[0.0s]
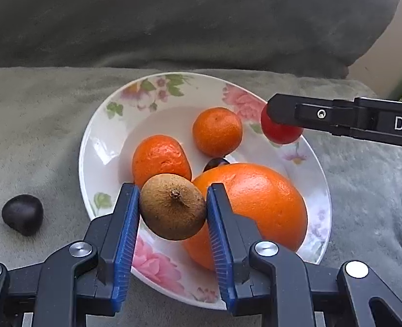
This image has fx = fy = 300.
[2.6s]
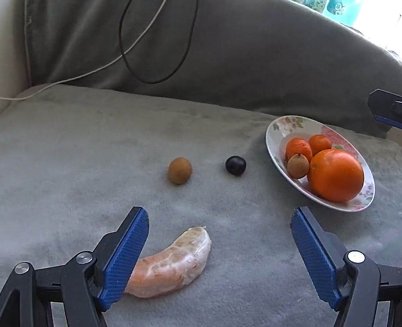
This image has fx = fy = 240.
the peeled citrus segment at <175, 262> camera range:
16.3 cm
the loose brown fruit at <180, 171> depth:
24.1 cm
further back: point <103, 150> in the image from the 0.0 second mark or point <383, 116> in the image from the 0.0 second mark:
Point <103, 150> in the image from the 0.0 second mark
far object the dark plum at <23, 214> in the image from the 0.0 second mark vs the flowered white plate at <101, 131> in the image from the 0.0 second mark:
The flowered white plate
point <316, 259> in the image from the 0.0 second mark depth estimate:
18.1 cm
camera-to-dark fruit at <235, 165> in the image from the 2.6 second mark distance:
26.6 cm
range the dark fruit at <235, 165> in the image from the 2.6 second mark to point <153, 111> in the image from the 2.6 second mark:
14.1 cm
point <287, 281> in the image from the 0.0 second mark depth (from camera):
6.9 cm
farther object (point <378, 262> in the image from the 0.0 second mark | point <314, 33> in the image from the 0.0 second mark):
Point <314, 33> in the image from the 0.0 second mark
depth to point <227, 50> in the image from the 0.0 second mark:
31.7 cm
